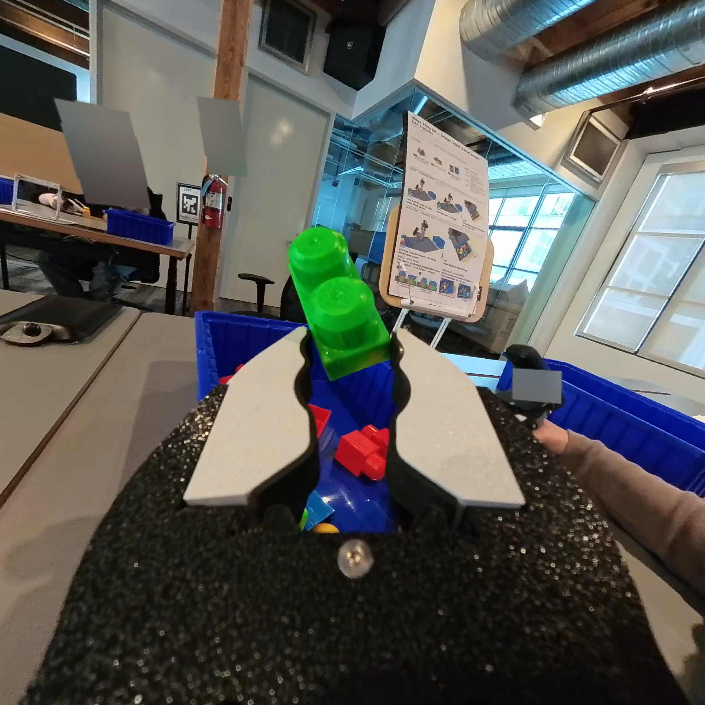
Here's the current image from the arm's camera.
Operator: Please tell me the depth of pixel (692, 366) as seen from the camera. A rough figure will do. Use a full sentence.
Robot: The camera is separated from pixel (692, 366) by 315 centimetres.
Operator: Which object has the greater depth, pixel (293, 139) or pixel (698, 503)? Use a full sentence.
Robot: Of pixel (293, 139) and pixel (698, 503), the one farther from the camera is pixel (293, 139).
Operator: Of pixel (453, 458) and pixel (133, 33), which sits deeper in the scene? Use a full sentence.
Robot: Of pixel (453, 458) and pixel (133, 33), the one with the larger depth is pixel (133, 33).
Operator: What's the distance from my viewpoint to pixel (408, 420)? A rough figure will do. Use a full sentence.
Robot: The range from the camera to pixel (408, 420) is 8 centimetres.
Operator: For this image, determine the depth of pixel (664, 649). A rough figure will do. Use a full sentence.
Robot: Pixel (664, 649) has a depth from the camera of 25 centimetres.
